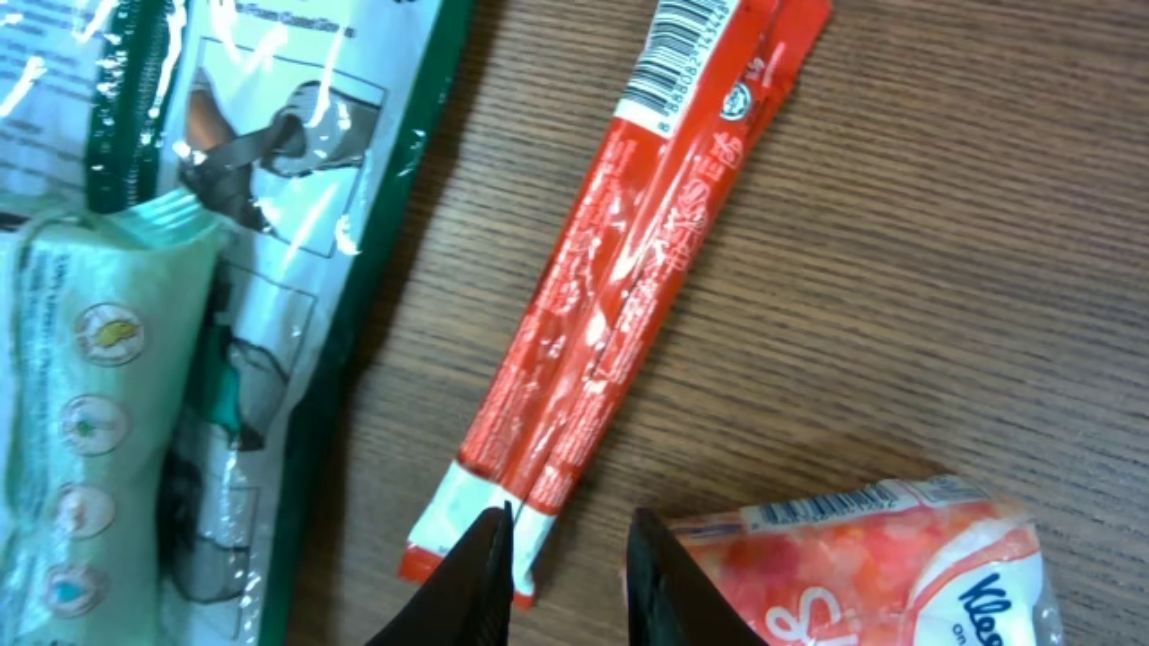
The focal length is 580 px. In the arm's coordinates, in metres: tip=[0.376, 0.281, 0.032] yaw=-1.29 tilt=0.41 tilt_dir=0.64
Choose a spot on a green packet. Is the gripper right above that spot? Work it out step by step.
Green packet: at (97, 341)
Spot straight below the gripper: (591, 474)
Error right in the image ≈ -0.096 m
Error up in the image ≈ 0.030 m
Image right, in the arm's axes = (cos(yaw), sin(yaw)) = (cos(-1.29), sin(-1.29)) = (0.277, -0.961)
Image up, in the arm's axes = (-sin(yaw), cos(yaw)) = (0.961, 0.277)
Move = error right × image right + error up × image up = -0.096 × (0.277, -0.961) + 0.030 × (0.961, 0.277) = (0.002, 0.101) m
Goal = tip + move = (0.376, 0.281) + (0.002, 0.101) = (0.378, 0.382) m
Distance to move = √(0.002² + 0.101²) = 0.101 m
Lined up (within 0.02 m)? 0.101 ≥ 0.02, so no
